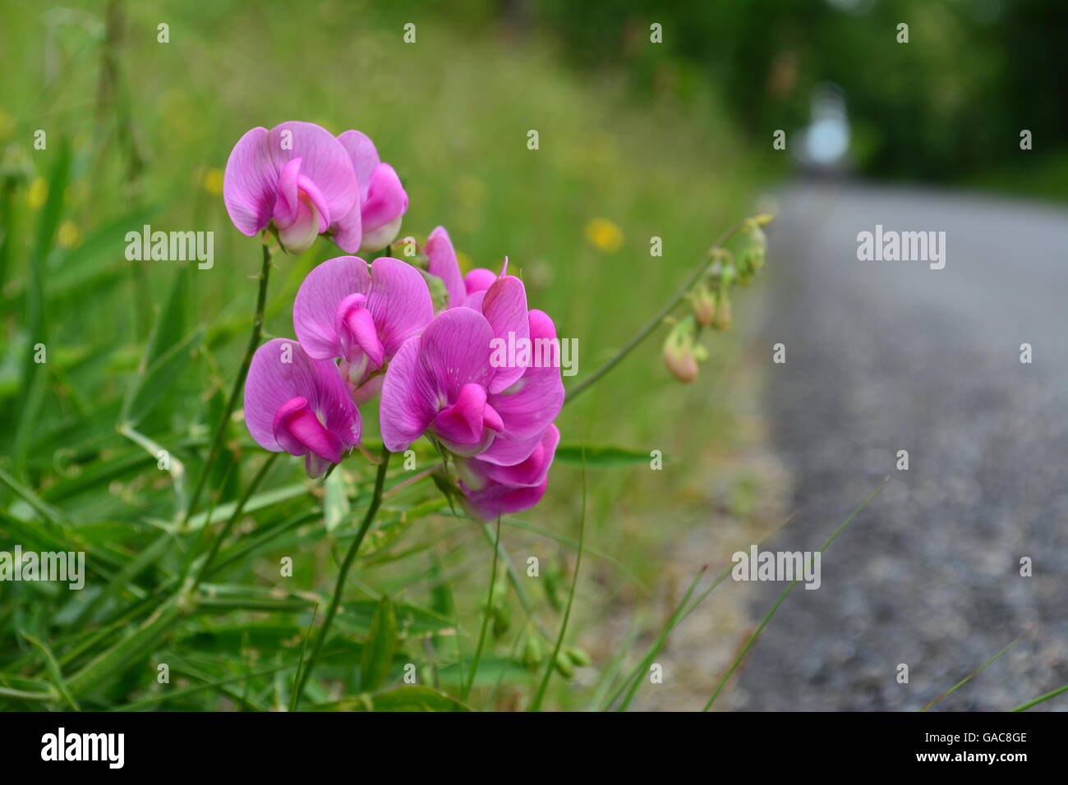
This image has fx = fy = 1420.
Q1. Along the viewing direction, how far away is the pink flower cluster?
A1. 230 millimetres.

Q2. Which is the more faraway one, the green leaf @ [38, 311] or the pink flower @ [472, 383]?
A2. The green leaf.

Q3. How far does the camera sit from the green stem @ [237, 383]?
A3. 251 millimetres.

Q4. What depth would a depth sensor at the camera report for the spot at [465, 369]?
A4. 225 millimetres.

